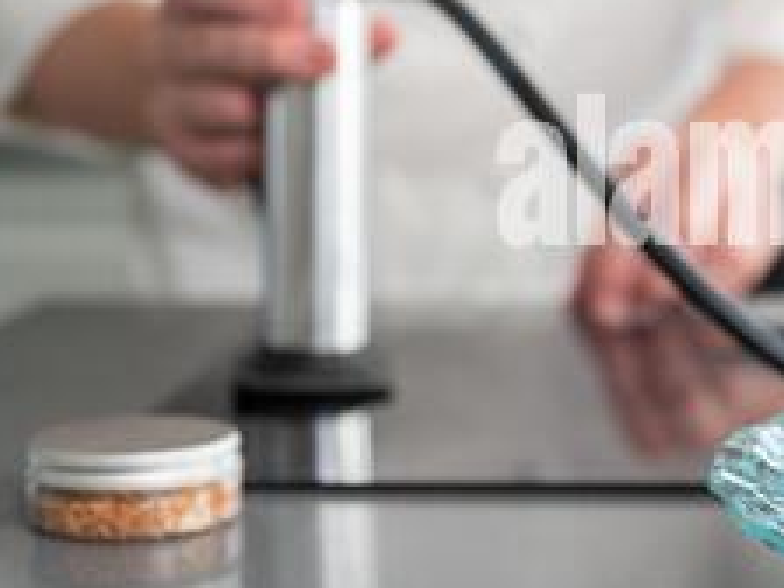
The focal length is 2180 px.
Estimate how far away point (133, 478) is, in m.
0.505
